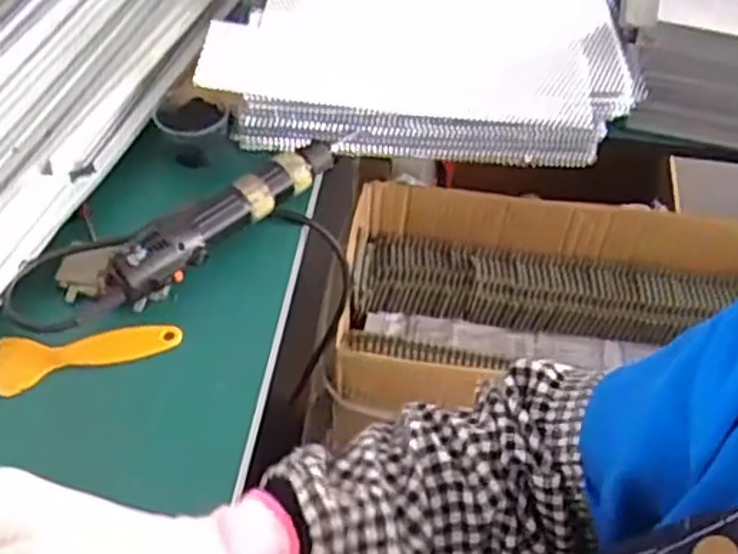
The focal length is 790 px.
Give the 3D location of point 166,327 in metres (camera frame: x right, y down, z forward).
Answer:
(-0.152, 0.038, 0.599)

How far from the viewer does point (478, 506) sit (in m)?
0.378

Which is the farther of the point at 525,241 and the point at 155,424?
the point at 525,241

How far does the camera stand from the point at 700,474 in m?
0.288

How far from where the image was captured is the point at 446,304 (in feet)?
2.925

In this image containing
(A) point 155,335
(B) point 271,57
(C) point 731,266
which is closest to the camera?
(A) point 155,335

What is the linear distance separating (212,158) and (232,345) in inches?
6.74

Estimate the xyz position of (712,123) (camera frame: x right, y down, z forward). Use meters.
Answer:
(0.314, -0.140, 0.721)

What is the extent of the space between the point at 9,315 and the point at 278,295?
21.5cm

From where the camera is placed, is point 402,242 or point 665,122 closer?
point 665,122

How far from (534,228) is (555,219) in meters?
0.026

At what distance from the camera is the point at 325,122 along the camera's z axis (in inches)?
27.90

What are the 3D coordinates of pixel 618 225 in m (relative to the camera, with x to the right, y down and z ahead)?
(0.273, -0.056, 0.864)

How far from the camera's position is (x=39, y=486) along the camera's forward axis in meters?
0.285

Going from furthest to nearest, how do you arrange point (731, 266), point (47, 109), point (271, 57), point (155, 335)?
point (731, 266), point (271, 57), point (47, 109), point (155, 335)

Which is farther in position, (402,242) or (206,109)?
(402,242)

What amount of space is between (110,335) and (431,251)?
423mm

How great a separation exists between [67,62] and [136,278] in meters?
0.244

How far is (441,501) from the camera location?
1.244 feet

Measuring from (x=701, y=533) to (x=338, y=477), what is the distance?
0.524ft

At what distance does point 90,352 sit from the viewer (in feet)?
1.905

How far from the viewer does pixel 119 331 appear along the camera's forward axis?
595mm

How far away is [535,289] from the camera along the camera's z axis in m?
0.877
